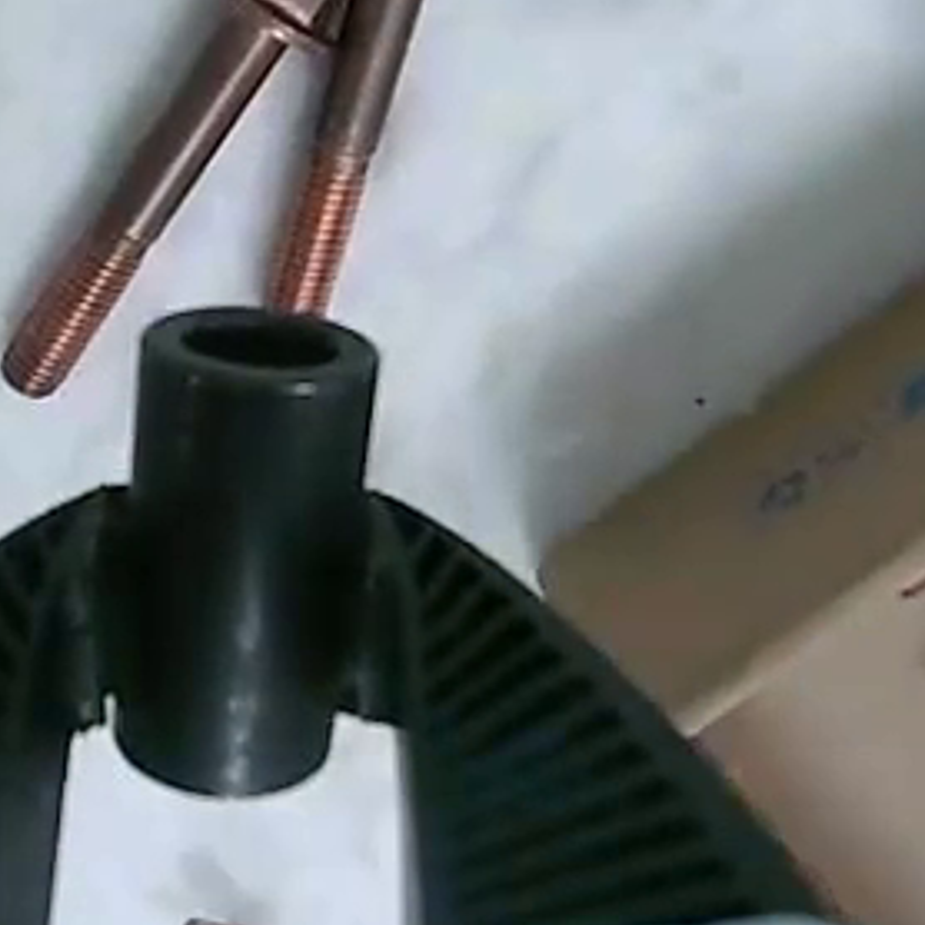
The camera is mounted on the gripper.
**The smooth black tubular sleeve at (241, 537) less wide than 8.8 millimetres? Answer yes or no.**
No.

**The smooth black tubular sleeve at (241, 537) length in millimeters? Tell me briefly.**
I make the smooth black tubular sleeve at (241, 537) about 40 millimetres.

